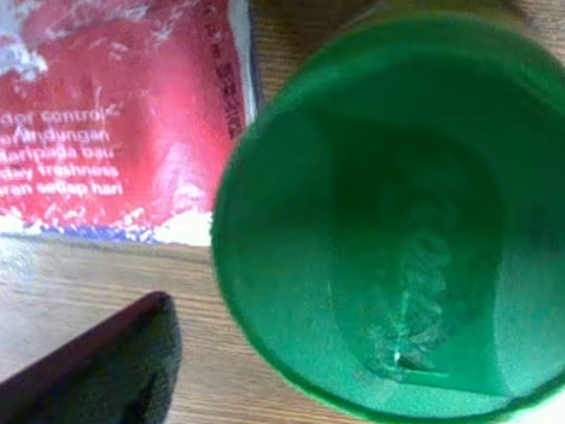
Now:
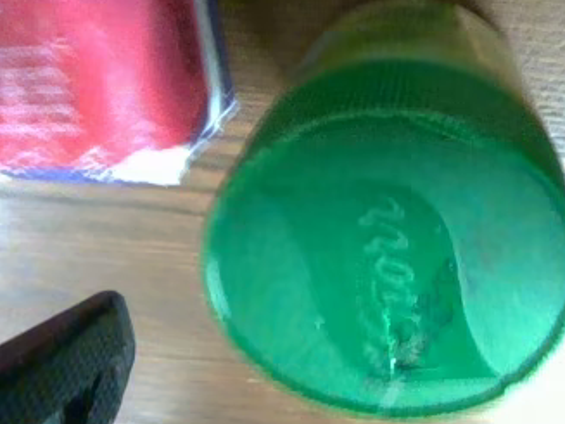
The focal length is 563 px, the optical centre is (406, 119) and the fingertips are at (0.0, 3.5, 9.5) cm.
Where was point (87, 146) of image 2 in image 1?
[130, 208]
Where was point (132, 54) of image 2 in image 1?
[180, 121]
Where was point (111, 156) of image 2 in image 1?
[153, 218]
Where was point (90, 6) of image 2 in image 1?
[145, 74]
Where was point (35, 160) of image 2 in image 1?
[77, 219]
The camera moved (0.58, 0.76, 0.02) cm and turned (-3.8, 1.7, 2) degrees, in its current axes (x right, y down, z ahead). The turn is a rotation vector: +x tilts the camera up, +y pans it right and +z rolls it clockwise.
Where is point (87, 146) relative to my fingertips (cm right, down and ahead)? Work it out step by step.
In image 1: (130, 208)
Lens distortion: small
With the camera's turn undone = (130, 208) rotated by (3.8, -1.7, -2) degrees = (114, 181)
Disparity in y = 181 - 146 = 35 px
Pixels from centre = 181 - 119 = 62 px
Depth = (focal length * move down - pixels from centre * move ahead) / disparity = (563 * 0.76 - 62 * 0.02) / 35 = (427.88 - 1.24) / 35 = 426.64 / 35 = 12.2 cm
Right of the camera = (x - centre x) * depth / focal length = (87 - 406) * 12.2 / 563 = -6.9 cm
Down from the camera = (y - centre y) * depth / focal length = (146 - 119) * 12.2 / 563 = 0.6 cm
From the fingertips = (right, down, depth) - fingertips = (-6.9, 0.6, 12.2) - (0.0, 3.5, 9.5) = (-6.9, -2.9, 2.7) cm
If I closed now, would that point be between the fingertips? no
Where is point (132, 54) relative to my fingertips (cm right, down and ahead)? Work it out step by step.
In image 1: (180, 121)
Lens distortion: small
With the camera's turn undone = (180, 121) rotated by (3.8, -1.7, -2) degrees = (160, 92)
Disparity in y = 92 - 54 = 38 px
Pixels from centre = 92 - 119 = -27 px
Depth = (focal length * move down - pixels from centre * move ahead) / disparity = (563 * 0.76 - (-27) * 0.02) / 38 = (427.88 - (-0.54)) / 38 = 428.42 / 38 = 11.3 cm
Right of the camera = (x - centre x) * depth / focal length = (132 - 406) * 11.3 / 563 = -5.5 cm
Down from the camera = (y - centre y) * depth / focal length = (54 - 119) * 11.3 / 563 = -1.3 cm
From the fingertips = (right, down, depth) - fingertips = (-5.5, -1.3, 11.3) - (0.0, 3.5, 9.5) = (-5.5, -4.8, 1.8) cm
If I closed now, would that point be between the fingertips? no
